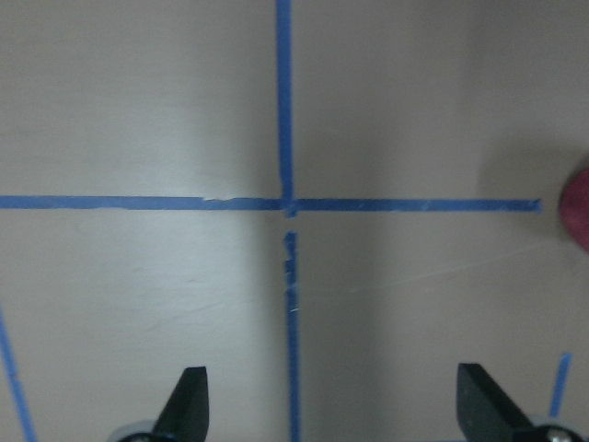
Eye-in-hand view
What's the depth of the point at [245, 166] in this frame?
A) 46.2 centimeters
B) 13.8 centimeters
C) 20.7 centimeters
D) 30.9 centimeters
D) 30.9 centimeters
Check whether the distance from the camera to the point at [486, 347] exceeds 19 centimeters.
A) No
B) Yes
B) Yes
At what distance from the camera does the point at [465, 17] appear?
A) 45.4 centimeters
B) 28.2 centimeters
B) 28.2 centimeters
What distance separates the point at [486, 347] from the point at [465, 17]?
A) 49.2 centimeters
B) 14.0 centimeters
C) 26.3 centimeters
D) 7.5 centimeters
C) 26.3 centimeters
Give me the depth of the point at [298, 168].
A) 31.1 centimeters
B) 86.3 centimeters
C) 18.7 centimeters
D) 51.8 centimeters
A) 31.1 centimeters
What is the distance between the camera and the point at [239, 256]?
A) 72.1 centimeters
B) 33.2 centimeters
B) 33.2 centimeters
